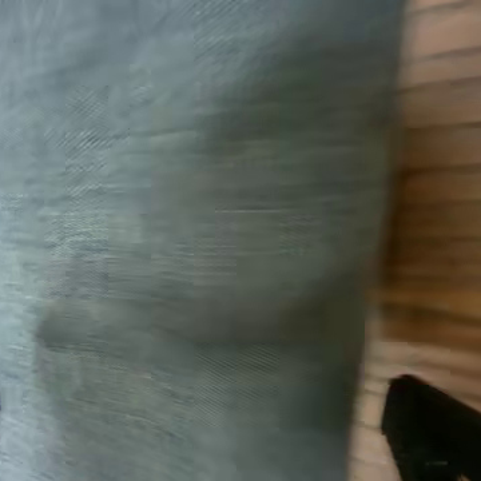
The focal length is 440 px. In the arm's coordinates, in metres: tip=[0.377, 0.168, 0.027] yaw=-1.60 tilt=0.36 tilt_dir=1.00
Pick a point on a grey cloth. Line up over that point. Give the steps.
Grey cloth: at (76, 174)
Where the gripper would land: (224, 333)
Error right in the picture ~ -0.046 m
Error up in the picture ~ 0.045 m
Picture right, in the arm's axes = (cos(yaw), sin(yaw)) = (cos(-1.60), sin(-1.60)) = (-0.029, -1.000)
Picture up, in the arm's axes = (-sin(yaw), cos(yaw)) = (1.000, -0.029)
Move = error right * picture right + error up * picture up = -0.046 * (-0.029, -1.000) + 0.045 * (1.000, -0.029) = (0.046, 0.045) m
New position = tip + move = (0.377, 0.168) + (0.046, 0.045) = (0.423, 0.213) m
Length of the move = sqrt(0.046**2 + 0.045**2) = 0.064 m
Lined up before the move (within 0.02 m)? 0.064 >= 0.02, so no
